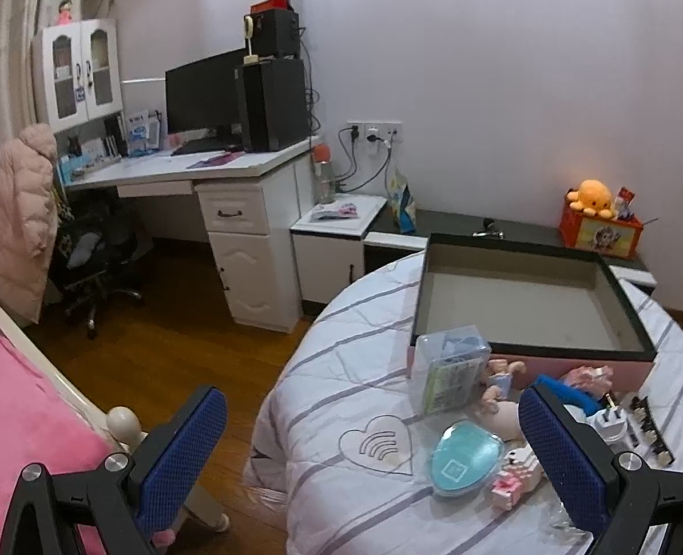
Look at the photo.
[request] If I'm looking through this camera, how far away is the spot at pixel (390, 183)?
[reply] Somewhere near 1.43 m.
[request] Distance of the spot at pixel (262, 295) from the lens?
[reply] Somewhere near 1.44 m.
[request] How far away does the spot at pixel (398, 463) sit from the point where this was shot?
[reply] Around 0.27 m.
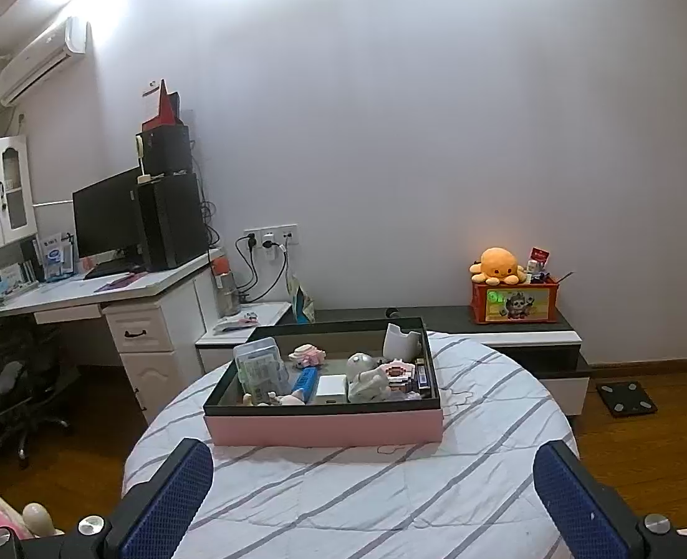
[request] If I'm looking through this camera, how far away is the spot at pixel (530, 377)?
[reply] Somewhere near 0.50 m.
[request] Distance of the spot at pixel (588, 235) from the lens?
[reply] Somewhere near 1.42 m.
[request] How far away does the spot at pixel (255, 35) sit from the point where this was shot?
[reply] Around 1.44 m.
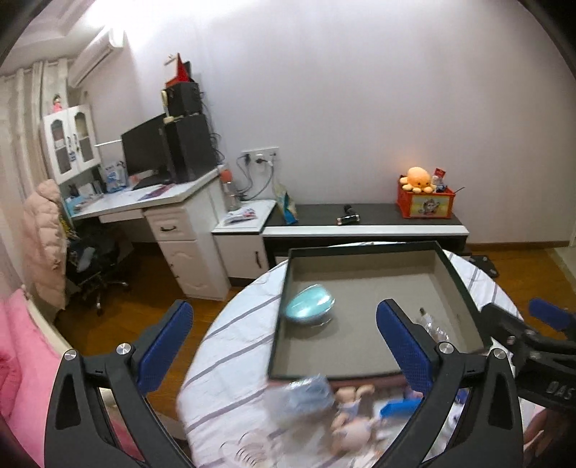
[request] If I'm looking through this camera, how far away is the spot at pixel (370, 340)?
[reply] Somewhere near 0.27 m.
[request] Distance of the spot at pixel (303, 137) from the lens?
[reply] Somewhere near 1.23 m.
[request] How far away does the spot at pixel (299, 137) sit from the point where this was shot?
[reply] Around 1.24 m.
